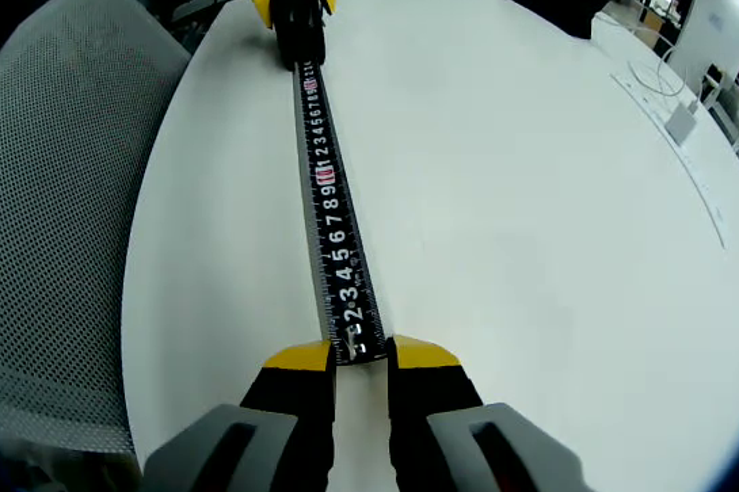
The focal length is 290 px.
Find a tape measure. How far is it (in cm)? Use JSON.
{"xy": [339, 269], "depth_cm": 13.7}
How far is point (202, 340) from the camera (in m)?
0.127
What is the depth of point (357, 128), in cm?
20.1
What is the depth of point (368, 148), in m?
0.190
